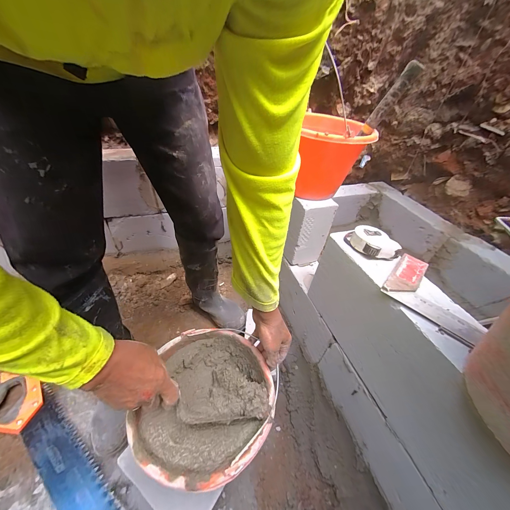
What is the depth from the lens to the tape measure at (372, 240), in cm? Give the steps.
Edges: (351, 231), (397, 256)
Real span across the view ≈ 9.6 cm
Span in pixels = √((397 - 351)² + (256 - 231)²) = 52 px
Focal length ≈ 220 px
Depth = focal length × real span / span in pixels = 220 × 9.6 / 52 = 40.6 cm
